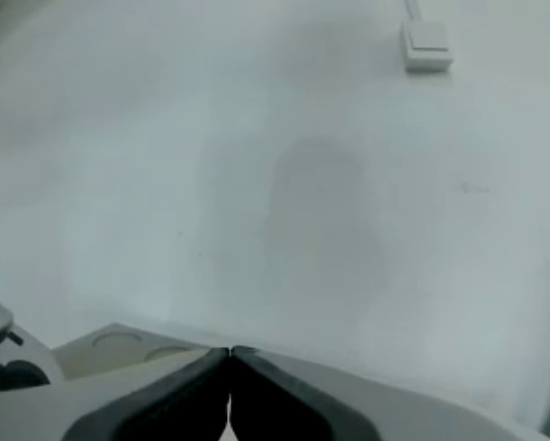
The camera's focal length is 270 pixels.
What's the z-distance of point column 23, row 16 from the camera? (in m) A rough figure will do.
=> Looks like 0.83 m.
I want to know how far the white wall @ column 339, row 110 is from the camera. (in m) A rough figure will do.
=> Looks like 0.48 m.
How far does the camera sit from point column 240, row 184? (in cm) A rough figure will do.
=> The depth is 52 cm.
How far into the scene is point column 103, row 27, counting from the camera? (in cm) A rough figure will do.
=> Depth: 64 cm.
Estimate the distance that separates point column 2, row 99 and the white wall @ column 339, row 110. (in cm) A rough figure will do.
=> Just about 153 cm.
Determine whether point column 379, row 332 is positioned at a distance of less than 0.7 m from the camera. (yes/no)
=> Yes.
